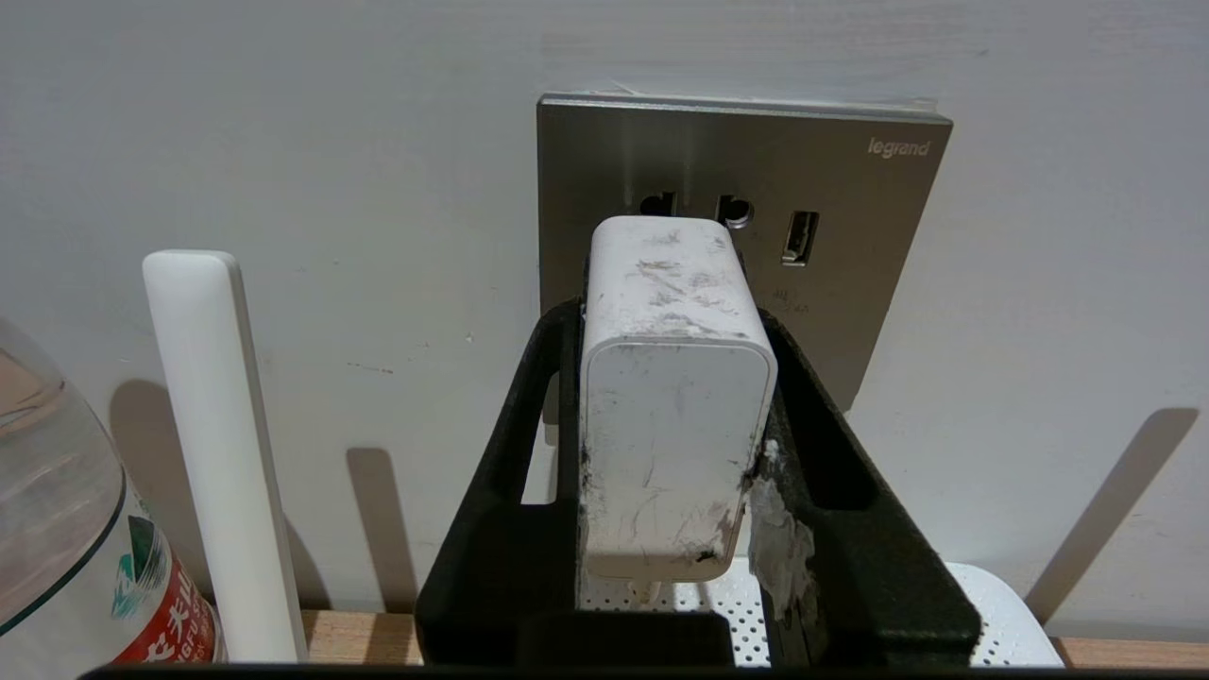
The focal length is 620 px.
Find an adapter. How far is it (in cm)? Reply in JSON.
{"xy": [676, 397], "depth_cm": 9.8}
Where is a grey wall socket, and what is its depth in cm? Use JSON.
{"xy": [831, 282], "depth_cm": 14.7}
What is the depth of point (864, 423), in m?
0.183
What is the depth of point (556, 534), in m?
0.077
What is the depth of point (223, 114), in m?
0.137
